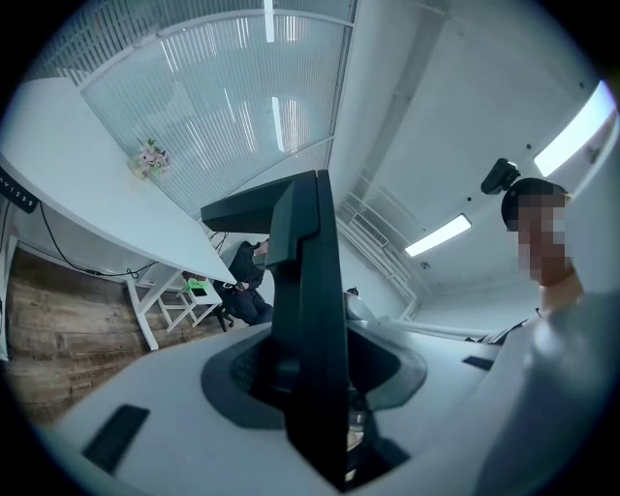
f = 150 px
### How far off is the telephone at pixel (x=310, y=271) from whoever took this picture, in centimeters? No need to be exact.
About 9 cm

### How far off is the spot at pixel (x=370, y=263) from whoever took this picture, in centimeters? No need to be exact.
About 323 cm

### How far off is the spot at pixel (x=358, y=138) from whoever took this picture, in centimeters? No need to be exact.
About 162 cm

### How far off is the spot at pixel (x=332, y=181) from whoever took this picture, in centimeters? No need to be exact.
About 210 cm

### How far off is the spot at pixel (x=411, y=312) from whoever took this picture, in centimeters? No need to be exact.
About 262 cm

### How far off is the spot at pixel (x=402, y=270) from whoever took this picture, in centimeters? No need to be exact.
About 277 cm

